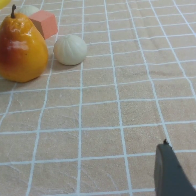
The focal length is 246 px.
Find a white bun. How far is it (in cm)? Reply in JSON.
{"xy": [70, 49], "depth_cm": 35.7}
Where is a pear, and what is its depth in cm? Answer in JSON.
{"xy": [18, 49], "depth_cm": 30.8}
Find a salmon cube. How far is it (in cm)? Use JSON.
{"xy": [44, 23], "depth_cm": 41.9}
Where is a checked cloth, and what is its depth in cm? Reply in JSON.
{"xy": [132, 82], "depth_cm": 33.2}
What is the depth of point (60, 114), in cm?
30.0
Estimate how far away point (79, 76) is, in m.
0.35
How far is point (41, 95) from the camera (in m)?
0.33
